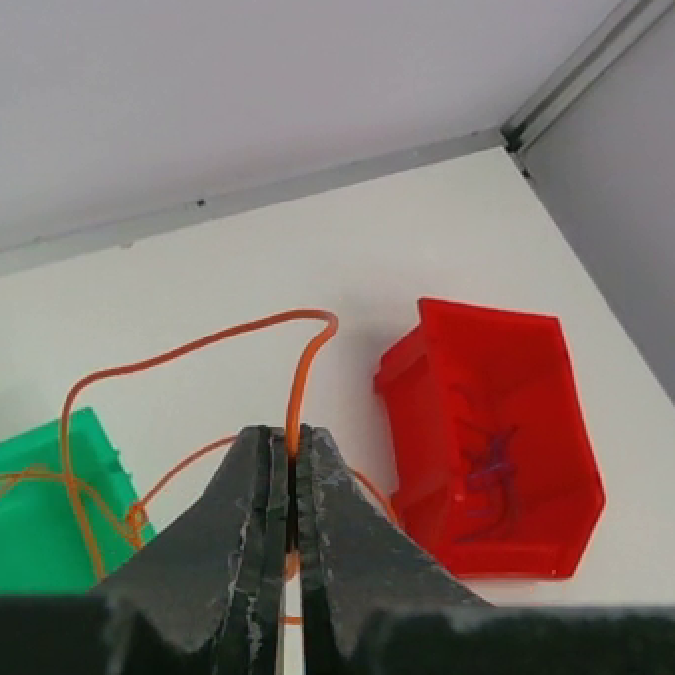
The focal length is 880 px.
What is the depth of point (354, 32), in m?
0.562
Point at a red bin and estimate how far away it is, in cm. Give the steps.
Pixel: (499, 499)
Endpoints: (468, 305), (510, 574)
Span in pixels = √((510 - 468)² + (574 - 305)²) = 272 px
Actual span ≈ 18.0 cm
Distance = focal length × actual span / span in pixels = 880 × 18.0 / 272 = 58.2 cm
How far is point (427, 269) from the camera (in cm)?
71.2
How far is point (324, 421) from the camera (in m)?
0.605
